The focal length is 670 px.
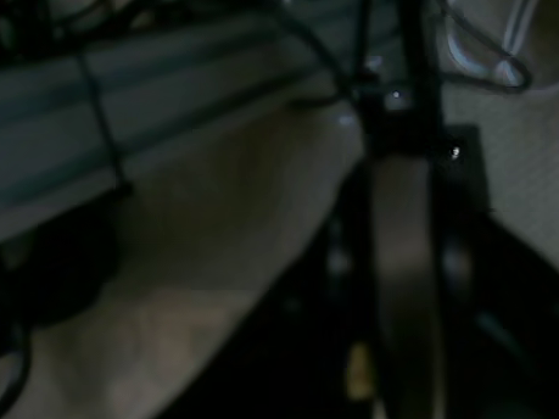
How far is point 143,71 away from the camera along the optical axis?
33.8cm

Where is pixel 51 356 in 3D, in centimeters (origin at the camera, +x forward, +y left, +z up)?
(115.7, 35.1, -23.8)

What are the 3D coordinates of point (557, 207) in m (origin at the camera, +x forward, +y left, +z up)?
(0.615, -0.270, 0.003)

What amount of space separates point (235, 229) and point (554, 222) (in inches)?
16.18

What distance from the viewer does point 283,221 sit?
2.759ft

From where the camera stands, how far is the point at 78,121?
1.005 feet

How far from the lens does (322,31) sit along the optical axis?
48.3cm

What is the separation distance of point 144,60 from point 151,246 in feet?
2.095

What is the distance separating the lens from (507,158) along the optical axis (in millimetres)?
623

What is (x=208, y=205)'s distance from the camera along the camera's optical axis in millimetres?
885

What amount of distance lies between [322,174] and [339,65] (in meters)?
0.300

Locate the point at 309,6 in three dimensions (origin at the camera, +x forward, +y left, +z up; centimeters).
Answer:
(48.5, -2.5, 14.1)

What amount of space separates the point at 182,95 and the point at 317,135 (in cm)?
42.5

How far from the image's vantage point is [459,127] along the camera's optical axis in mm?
642

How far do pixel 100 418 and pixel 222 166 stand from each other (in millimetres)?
557

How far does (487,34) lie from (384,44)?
98 millimetres

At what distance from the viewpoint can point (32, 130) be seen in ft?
0.944

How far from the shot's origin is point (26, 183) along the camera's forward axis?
0.937 ft
